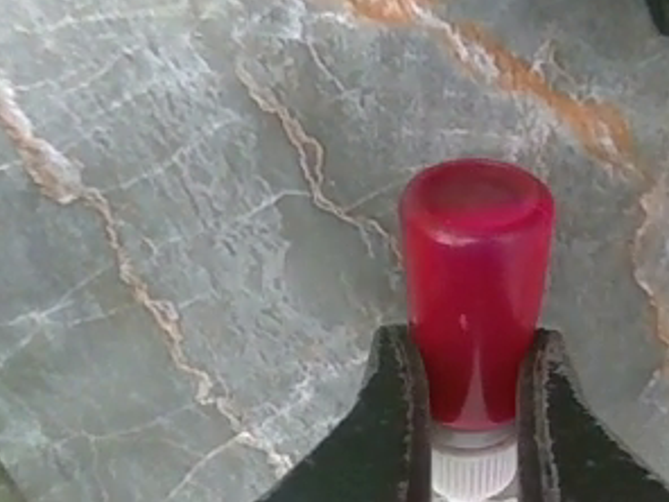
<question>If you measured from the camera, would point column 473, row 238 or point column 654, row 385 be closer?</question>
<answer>Point column 473, row 238</answer>
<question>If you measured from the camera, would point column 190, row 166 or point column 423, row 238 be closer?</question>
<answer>Point column 423, row 238</answer>
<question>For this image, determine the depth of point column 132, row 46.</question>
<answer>13.8 cm</answer>
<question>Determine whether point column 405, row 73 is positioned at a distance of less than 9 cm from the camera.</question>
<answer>No</answer>
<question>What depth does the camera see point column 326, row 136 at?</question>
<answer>14.3 cm</answer>
